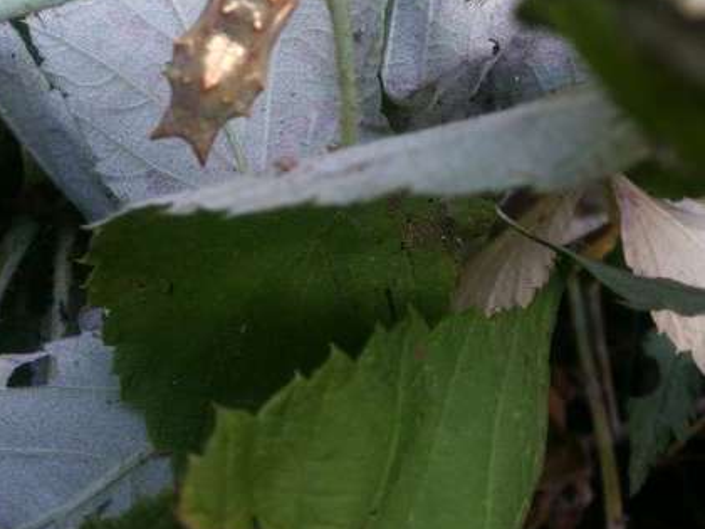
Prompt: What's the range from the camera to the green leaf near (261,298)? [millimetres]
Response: Roughly 149 millimetres

